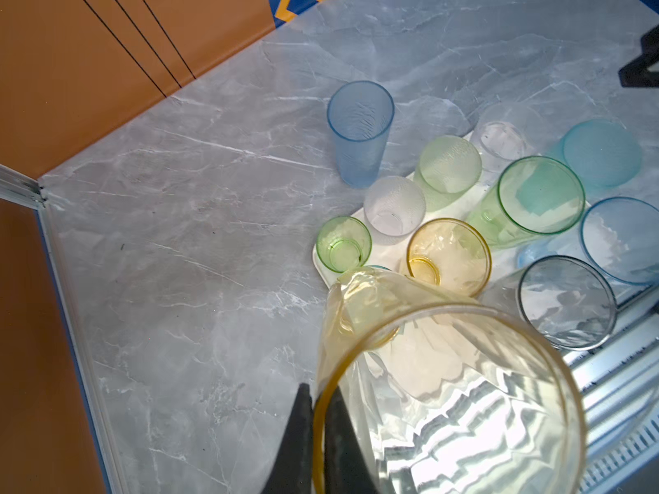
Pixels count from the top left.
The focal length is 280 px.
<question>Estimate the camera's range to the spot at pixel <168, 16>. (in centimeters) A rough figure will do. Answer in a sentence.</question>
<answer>The estimated depth of the spot at pixel <168, 16> from the camera is 47 centimeters.</answer>
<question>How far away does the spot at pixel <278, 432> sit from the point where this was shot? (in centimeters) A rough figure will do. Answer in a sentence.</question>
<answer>From the lens, the spot at pixel <278, 432> is about 40 centimeters away.</answer>
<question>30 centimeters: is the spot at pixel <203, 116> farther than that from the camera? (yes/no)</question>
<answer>Yes.</answer>
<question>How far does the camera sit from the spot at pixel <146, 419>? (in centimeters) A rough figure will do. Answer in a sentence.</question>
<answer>The depth of the spot at pixel <146, 419> is 42 centimeters.</answer>
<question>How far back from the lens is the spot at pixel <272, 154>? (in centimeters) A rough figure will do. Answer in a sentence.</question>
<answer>Measured from the camera, the spot at pixel <272, 154> is 50 centimeters away.</answer>
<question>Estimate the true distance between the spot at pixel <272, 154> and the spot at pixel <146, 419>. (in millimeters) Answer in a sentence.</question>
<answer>In the real scene, the spot at pixel <272, 154> and the spot at pixel <146, 419> are separated by 450 millimeters, point to point.</answer>
